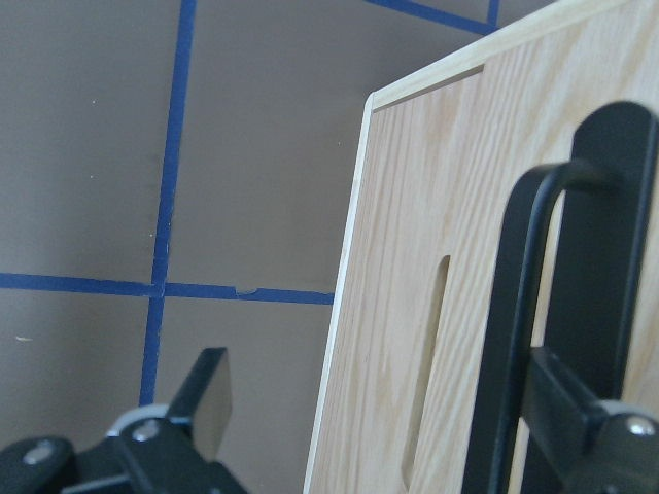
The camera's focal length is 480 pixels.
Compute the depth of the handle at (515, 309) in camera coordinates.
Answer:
approximately 137 mm
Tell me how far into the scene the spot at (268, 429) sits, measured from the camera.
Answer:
approximately 376 mm
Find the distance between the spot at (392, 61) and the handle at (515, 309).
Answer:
approximately 286 mm
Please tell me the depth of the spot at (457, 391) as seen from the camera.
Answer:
approximately 211 mm
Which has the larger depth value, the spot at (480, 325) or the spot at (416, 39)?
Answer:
the spot at (416, 39)
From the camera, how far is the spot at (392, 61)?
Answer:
approximately 373 mm
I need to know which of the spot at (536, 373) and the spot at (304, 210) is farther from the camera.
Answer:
the spot at (304, 210)
